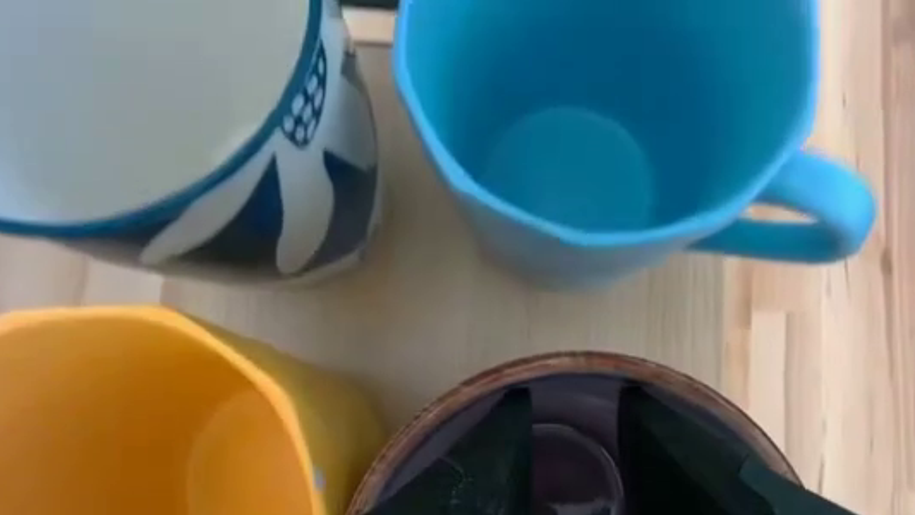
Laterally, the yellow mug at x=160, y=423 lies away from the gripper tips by 4.9 inches left.
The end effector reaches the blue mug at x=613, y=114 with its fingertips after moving 0.8 inches right, 2.1 inches up and 5.1 inches forward.
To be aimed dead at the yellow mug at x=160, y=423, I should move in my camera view down.
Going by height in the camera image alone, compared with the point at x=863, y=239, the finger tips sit lower.
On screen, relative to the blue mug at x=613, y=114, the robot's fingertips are lower.
